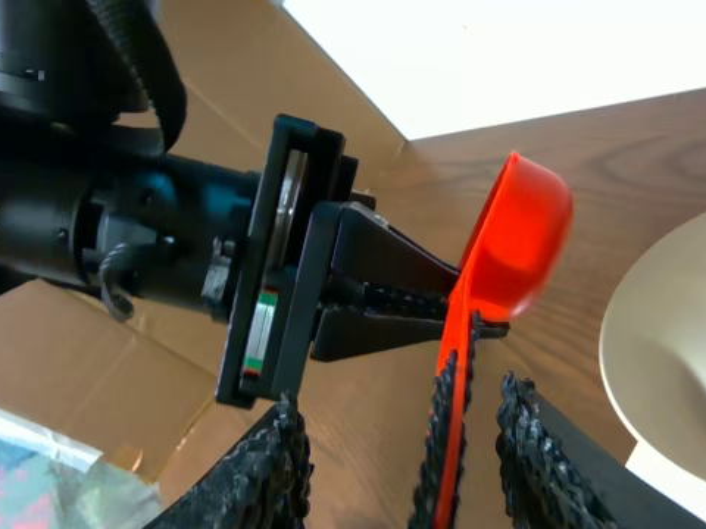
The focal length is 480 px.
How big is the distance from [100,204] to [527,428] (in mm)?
145

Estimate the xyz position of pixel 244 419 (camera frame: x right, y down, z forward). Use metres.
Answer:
(-0.168, 0.243, 0.762)

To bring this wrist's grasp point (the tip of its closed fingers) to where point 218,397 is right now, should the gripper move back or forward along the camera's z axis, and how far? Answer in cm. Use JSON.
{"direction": "forward", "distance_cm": 6.9}

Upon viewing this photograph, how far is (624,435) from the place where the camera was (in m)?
0.32

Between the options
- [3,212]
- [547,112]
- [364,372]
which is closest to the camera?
[3,212]

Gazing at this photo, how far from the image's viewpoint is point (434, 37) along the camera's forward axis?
0.68 m

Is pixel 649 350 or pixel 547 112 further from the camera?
pixel 547 112

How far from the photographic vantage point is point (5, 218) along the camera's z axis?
6.17 inches

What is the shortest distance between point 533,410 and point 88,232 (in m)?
0.15

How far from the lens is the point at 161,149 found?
6.74 inches

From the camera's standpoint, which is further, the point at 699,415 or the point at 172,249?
the point at 699,415

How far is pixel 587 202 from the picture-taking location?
0.50 meters

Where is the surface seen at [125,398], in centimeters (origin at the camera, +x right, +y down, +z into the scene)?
(-39.2, 23.3, 85.4)

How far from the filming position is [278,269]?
15.6 cm

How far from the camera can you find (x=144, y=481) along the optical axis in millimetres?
889

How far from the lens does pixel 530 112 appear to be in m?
0.68

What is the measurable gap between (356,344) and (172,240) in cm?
6.9

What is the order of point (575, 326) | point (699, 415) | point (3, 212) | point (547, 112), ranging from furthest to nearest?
1. point (547, 112)
2. point (575, 326)
3. point (699, 415)
4. point (3, 212)

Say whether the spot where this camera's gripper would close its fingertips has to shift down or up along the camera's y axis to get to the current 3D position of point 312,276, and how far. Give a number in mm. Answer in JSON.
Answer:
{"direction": "up", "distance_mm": 30}

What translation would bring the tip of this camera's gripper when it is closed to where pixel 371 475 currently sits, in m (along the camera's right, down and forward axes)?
(0.013, 0.180, 0.391)

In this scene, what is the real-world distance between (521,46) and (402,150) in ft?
1.39

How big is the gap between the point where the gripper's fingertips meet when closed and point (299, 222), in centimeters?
8.4

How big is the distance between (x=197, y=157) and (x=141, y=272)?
0.74 m

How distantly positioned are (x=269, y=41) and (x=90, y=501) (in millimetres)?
869

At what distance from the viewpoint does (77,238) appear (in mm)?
158

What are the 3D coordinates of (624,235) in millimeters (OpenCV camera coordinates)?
(256, -27, 431)

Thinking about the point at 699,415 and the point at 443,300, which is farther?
the point at 699,415
